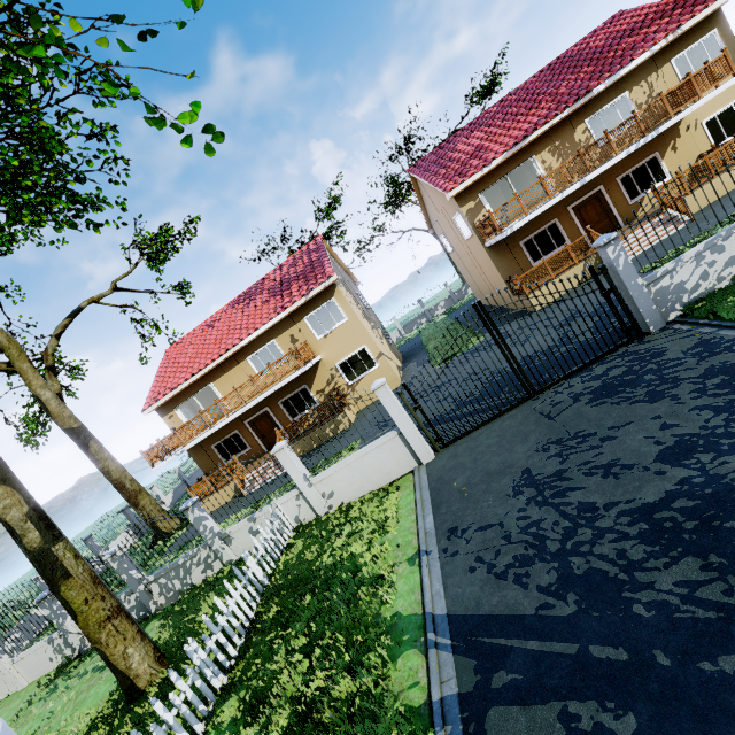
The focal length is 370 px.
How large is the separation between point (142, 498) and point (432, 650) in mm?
21416

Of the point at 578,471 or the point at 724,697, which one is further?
the point at 578,471

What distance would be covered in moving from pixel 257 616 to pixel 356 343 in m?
13.9

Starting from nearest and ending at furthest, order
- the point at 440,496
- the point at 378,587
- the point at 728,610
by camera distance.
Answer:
1. the point at 728,610
2. the point at 378,587
3. the point at 440,496

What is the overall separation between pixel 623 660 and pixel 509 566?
5.84 feet

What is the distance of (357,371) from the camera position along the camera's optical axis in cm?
2006

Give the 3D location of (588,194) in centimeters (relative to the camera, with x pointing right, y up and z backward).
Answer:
(1042, 815, -1733)

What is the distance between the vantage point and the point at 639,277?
849cm

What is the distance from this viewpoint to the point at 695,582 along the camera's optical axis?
3.71 meters

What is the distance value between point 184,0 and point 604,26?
2589 cm

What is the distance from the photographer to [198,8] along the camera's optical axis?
11.4 ft

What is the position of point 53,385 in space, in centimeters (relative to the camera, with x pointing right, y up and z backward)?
(-1724, -98, -2017)

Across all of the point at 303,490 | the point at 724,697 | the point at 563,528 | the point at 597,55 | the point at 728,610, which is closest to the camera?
the point at 724,697

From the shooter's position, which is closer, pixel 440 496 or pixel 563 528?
pixel 563 528

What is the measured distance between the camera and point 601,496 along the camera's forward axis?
5.36m

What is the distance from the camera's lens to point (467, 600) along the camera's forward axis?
17.0ft

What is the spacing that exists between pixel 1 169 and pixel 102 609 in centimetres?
921

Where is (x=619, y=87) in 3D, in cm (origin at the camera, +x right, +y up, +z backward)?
(1126, 1250, -1642)

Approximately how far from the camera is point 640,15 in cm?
1798

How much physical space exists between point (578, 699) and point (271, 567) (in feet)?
24.1

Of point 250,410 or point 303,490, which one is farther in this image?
point 250,410

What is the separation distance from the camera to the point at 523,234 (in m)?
18.0

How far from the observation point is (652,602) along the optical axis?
379 cm
